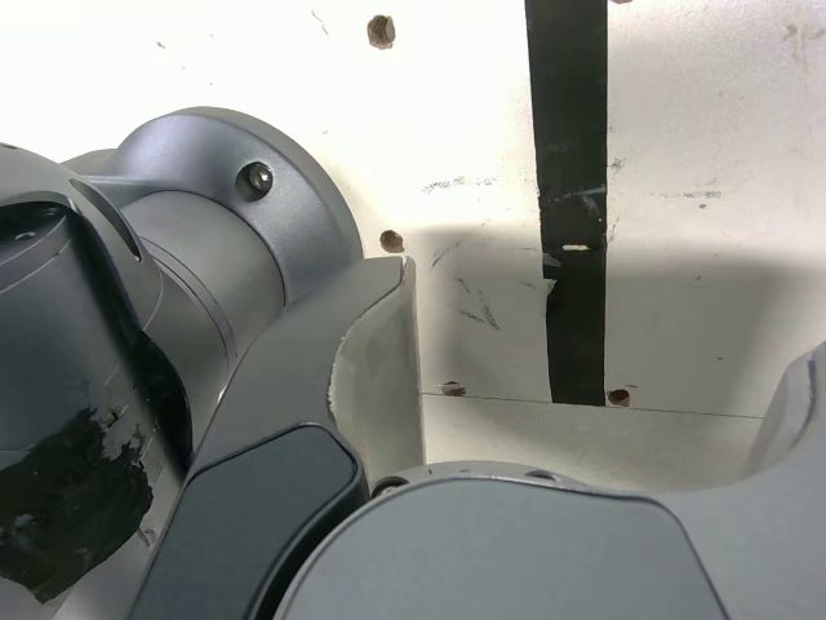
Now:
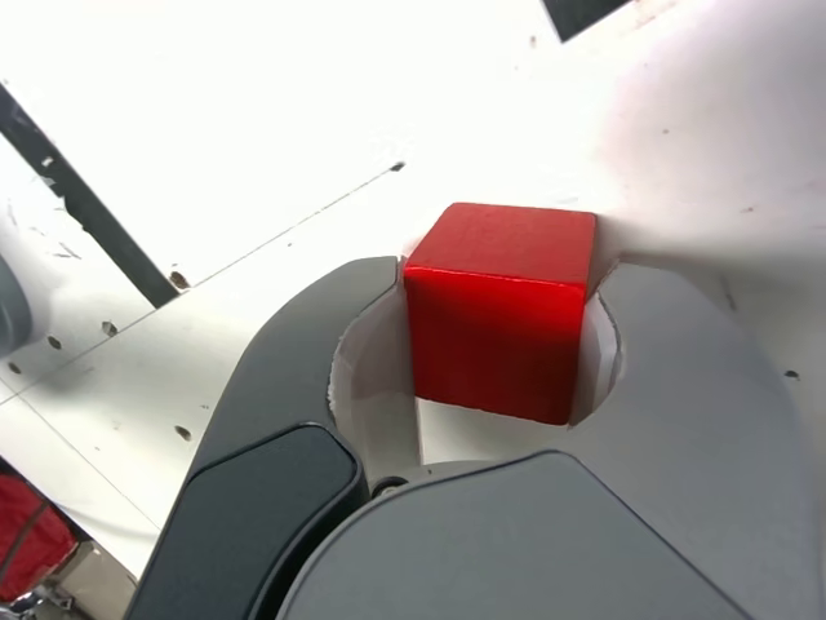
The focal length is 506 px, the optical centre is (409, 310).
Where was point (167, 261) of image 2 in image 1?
[624, 380]
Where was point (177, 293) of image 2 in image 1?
[602, 404]
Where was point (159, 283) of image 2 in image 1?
[590, 390]
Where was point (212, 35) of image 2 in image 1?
out of view
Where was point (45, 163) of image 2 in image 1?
[569, 249]
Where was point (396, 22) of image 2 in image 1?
out of view
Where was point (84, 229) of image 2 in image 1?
[543, 314]
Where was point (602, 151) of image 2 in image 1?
out of view
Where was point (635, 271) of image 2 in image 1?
out of view
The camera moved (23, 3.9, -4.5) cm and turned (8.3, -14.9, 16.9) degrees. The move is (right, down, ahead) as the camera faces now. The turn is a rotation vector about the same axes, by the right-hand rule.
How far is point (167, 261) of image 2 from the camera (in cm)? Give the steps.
Same point in image 1: (624, 380)
Lens distortion: small
Without the rotation = (624, 380) rotated by (-8.3, 14.9, -16.9) degrees = (836, 373)
Shift in x = 836 - 167 = 669 px
Pixels from centre = 836 - 409 = 427 px
Depth = (focal length * move right - pixels from centre * move ahead) / shift = (506 * 23 - 427 * (-4.5)) / 669 = (11638 - (-1921.5)) / 669 = 13559.5 / 669 = 20.3 cm
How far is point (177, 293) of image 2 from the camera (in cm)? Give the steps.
Same point in image 1: (602, 404)
Lens distortion: small
Without the rotation = (602, 404) rotated by (-8.3, 14.9, -16.9) degrees = (819, 408)
Shift in x = 819 - 177 = 642 px
Pixels from centre = 819 - 409 = 410 px
Depth = (focal length * move right - pixels from centre * move ahead) / shift = (506 * 23 - 410 * (-4.5)) / 642 = (11638 - (-1845)) / 642 = 13483 / 642 = 21.0 cm
